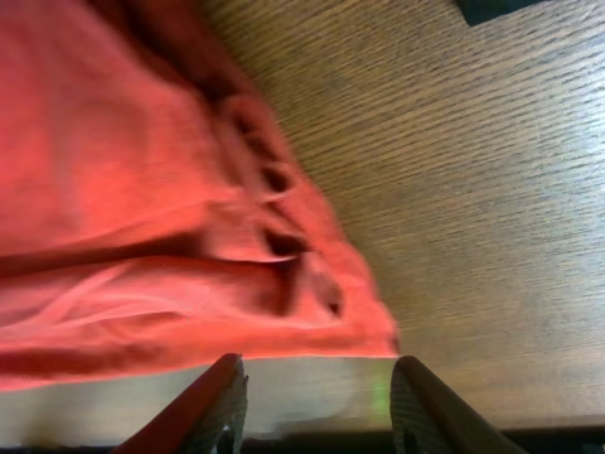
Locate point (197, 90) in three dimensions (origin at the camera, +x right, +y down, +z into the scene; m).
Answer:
(-0.032, -0.042, 0.125)

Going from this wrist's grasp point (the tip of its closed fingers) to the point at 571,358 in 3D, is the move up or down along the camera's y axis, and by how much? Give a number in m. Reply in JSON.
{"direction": "down", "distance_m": 0.029}

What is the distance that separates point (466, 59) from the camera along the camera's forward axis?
10.7cm

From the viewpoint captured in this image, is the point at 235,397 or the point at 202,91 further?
the point at 202,91

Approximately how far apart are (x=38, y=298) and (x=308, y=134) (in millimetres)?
158

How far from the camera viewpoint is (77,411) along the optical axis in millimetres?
378

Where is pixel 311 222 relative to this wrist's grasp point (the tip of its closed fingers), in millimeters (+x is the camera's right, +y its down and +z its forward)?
(0, -36, 61)

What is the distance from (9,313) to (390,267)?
19.0 cm

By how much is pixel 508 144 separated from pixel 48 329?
0.235m

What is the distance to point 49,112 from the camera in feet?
0.456

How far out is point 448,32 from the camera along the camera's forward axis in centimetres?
10.3

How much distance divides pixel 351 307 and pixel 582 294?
0.095m

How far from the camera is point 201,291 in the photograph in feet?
0.569

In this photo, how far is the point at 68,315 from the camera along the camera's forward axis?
8.00 inches

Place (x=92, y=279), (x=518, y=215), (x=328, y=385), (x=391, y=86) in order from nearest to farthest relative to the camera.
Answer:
1. (x=391, y=86)
2. (x=518, y=215)
3. (x=92, y=279)
4. (x=328, y=385)

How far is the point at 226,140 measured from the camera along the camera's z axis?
0.134m

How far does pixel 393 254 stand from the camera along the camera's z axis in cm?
16.3

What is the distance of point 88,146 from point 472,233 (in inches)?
5.53

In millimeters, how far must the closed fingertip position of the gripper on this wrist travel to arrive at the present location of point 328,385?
172

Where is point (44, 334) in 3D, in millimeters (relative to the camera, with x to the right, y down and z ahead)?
(-144, 60, 234)

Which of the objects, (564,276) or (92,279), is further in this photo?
(92,279)

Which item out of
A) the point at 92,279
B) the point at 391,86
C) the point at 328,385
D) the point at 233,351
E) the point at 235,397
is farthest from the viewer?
the point at 328,385

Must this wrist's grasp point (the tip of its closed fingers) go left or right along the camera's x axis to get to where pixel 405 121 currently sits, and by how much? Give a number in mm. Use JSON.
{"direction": "right", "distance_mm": 28}

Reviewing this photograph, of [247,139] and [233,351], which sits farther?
[233,351]

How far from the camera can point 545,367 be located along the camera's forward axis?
201mm

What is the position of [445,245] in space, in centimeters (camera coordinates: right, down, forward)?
(5.5, 0.7, 15.5)

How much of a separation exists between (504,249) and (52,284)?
0.651ft
